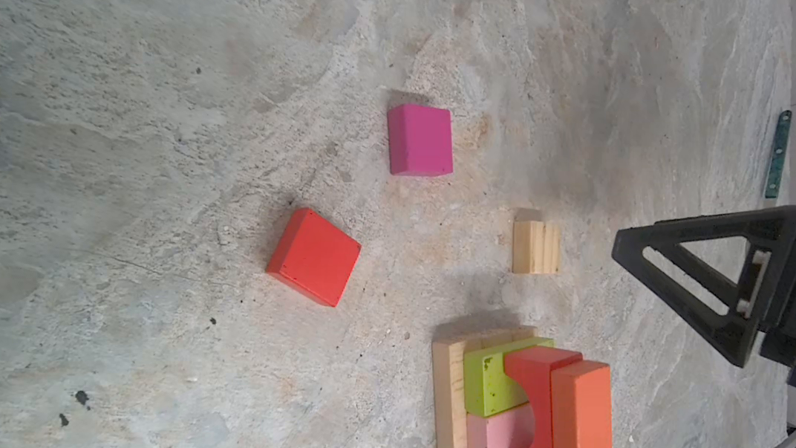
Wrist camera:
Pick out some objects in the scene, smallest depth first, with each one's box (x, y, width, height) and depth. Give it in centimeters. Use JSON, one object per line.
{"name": "red block", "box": [266, 208, 95, 99], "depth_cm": 21.0}
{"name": "pink block", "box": [388, 104, 66, 73], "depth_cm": 24.3}
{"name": "green block", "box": [463, 337, 92, 81], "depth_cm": 25.9}
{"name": "small wooden cube", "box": [512, 220, 47, 54], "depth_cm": 30.2}

